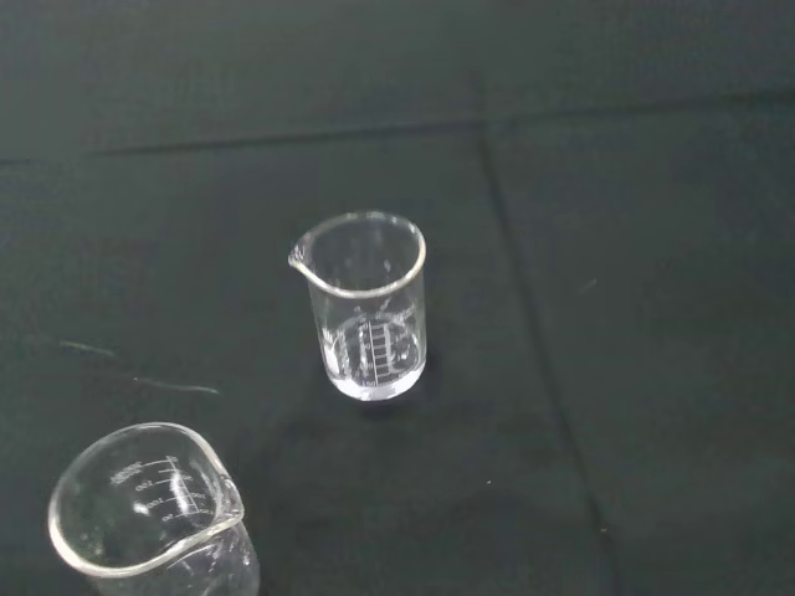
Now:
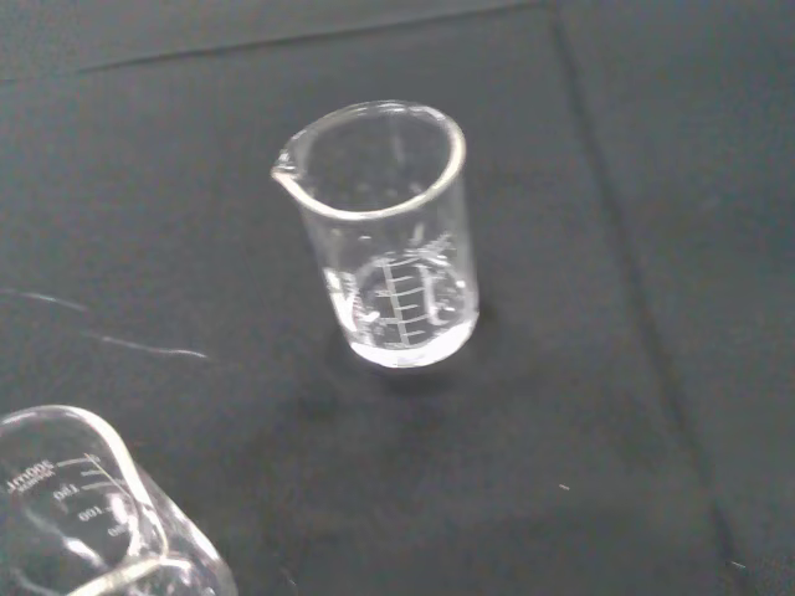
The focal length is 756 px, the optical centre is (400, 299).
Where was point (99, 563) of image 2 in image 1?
[164, 536]
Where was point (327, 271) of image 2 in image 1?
[323, 329]
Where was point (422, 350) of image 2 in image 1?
[387, 388]
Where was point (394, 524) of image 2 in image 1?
[369, 511]
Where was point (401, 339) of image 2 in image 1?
[373, 380]
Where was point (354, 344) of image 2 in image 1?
[335, 382]
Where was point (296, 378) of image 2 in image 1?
[290, 407]
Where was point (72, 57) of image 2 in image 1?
[80, 141]
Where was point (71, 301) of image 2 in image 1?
[103, 347]
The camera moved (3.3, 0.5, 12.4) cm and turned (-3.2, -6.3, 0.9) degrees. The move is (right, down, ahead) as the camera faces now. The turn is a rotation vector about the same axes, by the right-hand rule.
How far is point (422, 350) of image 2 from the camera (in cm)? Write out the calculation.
In image 1: (387, 388)
Lens distortion: small
With the camera's turn undone = (387, 388) rotated by (3.2, 6.3, -0.9) degrees = (471, 345)
Parallax in x = 471 − 422 = 49 px
Pixels from centre = 471 − 400 = 71 px
Depth = (focal length × move right − pixels from centre × move ahead) / parallax = (756 × 3.3 − 71 × 12.4) / 49 = (2494.8 − 880.4) / 49 = 1614.4 / 49 = 32.9 cm
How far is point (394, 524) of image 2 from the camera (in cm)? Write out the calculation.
In image 1: (369, 511)
Lens distortion: small
With the camera's turn undone = (369, 511) rotated by (3.2, 6.3, -0.9) degrees = (455, 466)
Parallax in x = 455 − 394 = 61 px
Pixels from centre = 455 − 400 = 55 px
Depth = (focal length × move right − pixels from centre × move ahead) / parallax = (756 × 3.3 − 55 × 12.4) / 61 = (2494.8 − 682) / 61 = 1812.8 / 61 = 29.7 cm
